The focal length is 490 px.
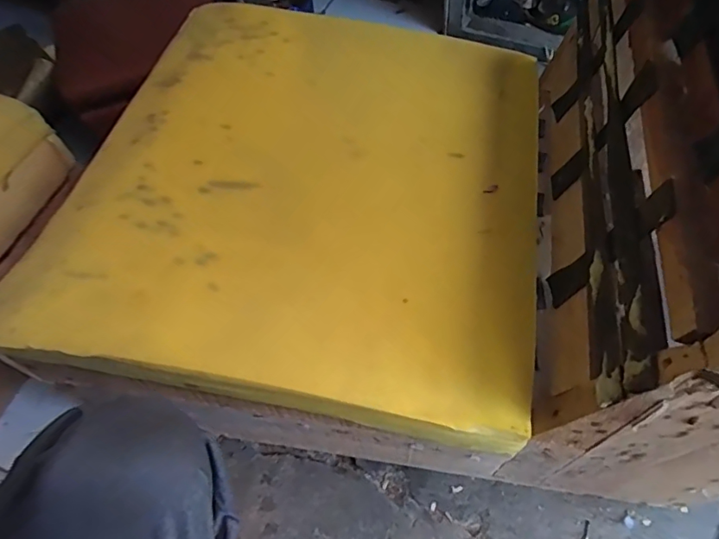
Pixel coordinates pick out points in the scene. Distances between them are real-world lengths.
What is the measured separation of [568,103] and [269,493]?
599 millimetres

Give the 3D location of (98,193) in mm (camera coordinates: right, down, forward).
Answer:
(-254, -77, 511)

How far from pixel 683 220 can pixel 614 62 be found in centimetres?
22.0

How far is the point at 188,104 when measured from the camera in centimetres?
57.7

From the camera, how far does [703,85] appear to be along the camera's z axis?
1.017 ft

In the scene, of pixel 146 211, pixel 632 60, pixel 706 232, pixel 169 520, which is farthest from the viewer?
pixel 146 211

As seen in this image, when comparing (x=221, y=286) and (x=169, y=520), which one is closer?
(x=169, y=520)

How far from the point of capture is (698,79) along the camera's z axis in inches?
12.46

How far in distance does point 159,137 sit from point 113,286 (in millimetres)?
181

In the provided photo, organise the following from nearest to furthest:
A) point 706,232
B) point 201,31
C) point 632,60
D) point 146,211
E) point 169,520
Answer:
point 706,232
point 169,520
point 632,60
point 146,211
point 201,31

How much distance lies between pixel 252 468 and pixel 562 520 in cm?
39.1

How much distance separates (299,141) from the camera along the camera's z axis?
55.1cm

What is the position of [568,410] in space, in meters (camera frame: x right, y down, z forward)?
(0.167, 0.112, 0.391)

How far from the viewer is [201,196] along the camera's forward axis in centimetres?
51.5

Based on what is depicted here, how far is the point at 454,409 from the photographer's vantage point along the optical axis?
41.6 cm

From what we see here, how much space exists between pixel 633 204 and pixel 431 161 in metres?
0.236

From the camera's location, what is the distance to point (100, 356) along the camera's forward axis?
42.7 cm

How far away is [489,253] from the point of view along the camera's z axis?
0.494 m

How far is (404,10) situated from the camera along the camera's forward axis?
3.663 ft

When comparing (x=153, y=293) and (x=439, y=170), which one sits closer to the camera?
(x=153, y=293)

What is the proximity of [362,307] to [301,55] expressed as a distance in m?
0.359

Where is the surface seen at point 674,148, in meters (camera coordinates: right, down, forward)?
(0.227, -0.087, 0.328)

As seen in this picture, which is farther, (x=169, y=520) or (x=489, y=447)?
(x=489, y=447)
